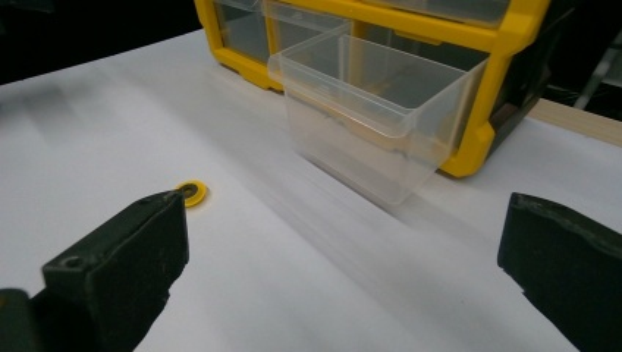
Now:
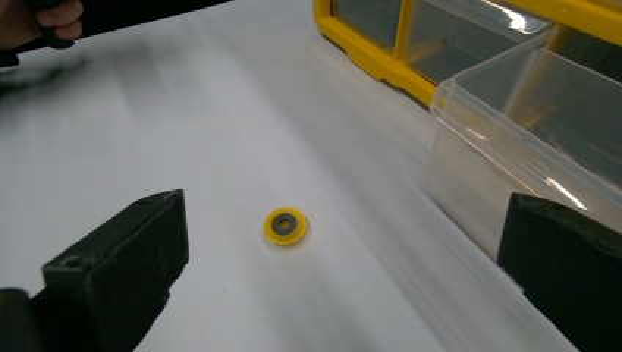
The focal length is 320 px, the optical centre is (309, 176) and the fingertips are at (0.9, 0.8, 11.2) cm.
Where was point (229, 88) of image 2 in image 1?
[139, 110]
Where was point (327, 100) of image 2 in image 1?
[225, 107]
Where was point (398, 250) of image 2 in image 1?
[281, 194]
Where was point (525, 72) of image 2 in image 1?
[342, 54]
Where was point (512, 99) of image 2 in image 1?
[342, 73]
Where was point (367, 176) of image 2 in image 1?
[256, 152]
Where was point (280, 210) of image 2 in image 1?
[185, 182]
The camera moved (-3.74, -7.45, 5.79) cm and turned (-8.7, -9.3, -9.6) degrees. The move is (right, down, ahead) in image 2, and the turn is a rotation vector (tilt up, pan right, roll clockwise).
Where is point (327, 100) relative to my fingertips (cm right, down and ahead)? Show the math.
Same point in image 1: (225, 107)
Lens distortion: small
Without the rotation = (225, 107) rotated by (8.7, 9.3, 9.6) degrees = (293, 47)
Disparity in y = 47 − 100 = -53 px
Pixels from centre = 47 − 176 = -129 px
Depth = (focal length × move down − pixels from centre × move ahead) ÷ disparity = (320 × (-7.45) − (-129) × 5.79) ÷ (-53) = (-2384 − (-746.91)) ÷ (-53) = -1637.09 ÷ (-53) = 30.9 cm
Right of the camera = (x − centre x) × depth ÷ focal length = (327 − 309) × 30.9 ÷ 320 = 1.7 cm
Down from the camera = (y − centre y) × depth ÷ focal length = (100 − 176) × 30.9 ÷ 320 = -7.3 cm
Offset = (right, down, depth) − fingertips = (1.7, -7.3, 30.9) − (0.9, 0.8, 11.2) = (0.8, -8.1, 19.7) cm
Between the fingers? no
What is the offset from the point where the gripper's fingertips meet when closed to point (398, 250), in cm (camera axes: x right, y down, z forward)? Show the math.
Same point in image 1: (281, 194)
Lens distortion: small
Without the rotation = (281, 194) rotated by (8.7, 9.3, 9.6) degrees = (334, 145)
Disparity in y = 145 − 250 = -105 px
Pixels from centre = 145 − 176 = -31 px
Depth = (focal length × move down − pixels from centre × move ahead) ÷ disparity = (320 × (-7.45) − (-31) × 5.79) ÷ (-105) = (-2384 − (-179.49)) ÷ (-105) = -2204.51 ÷ (-105) = 21.0 cm
Right of the camera = (x − centre x) × depth ÷ focal length = (398 − 309) × 21.0 ÷ 320 = 5.8 cm
Down from the camera = (y − centre y) × depth ÷ focal length = (250 − 176) × 21.0 ÷ 320 = 4.9 cm
Offset = (right, down, depth) − fingertips = (5.8, 4.9, 21.0) − (0.9, 0.8, 11.2) = (4.9, 4.1, 9.8) cm
Between the fingers? no
